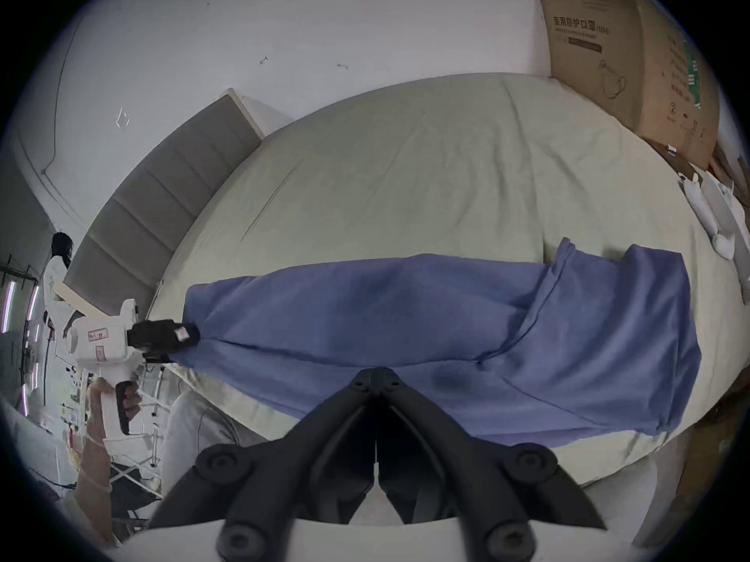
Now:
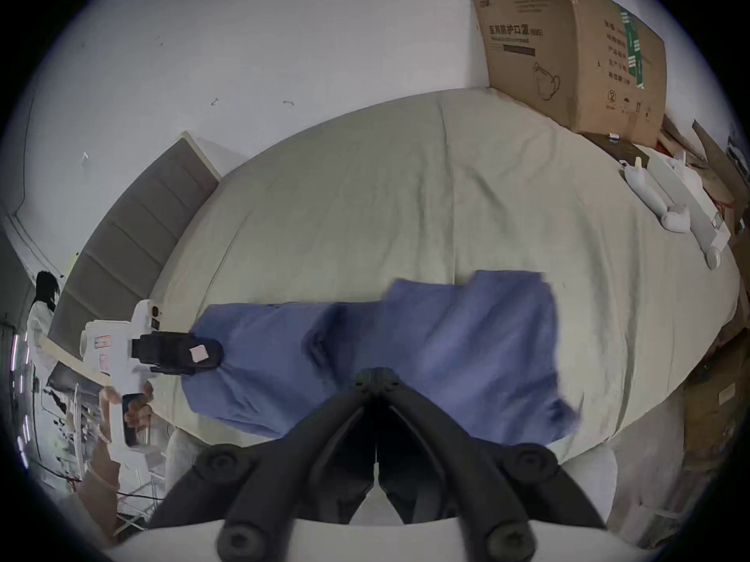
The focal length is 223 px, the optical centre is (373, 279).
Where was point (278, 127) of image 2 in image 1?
[329, 91]
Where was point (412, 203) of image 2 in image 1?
[489, 169]
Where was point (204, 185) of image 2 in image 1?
[247, 142]
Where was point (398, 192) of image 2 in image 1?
[471, 156]
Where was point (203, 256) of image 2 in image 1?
[240, 208]
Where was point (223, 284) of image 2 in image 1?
[260, 235]
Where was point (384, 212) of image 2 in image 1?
[457, 173]
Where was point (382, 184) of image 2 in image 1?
[452, 146]
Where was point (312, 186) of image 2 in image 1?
[371, 143]
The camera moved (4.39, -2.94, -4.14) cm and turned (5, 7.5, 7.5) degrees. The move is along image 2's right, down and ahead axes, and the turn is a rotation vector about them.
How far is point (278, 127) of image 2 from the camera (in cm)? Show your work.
Same point in image 1: (329, 91)
Lens distortion: too large to triangulate
Depth ≈ 86.2 cm
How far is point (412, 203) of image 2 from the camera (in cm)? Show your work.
Same point in image 1: (489, 169)
Lens distortion: too large to triangulate
Depth ≈ 33.0 cm
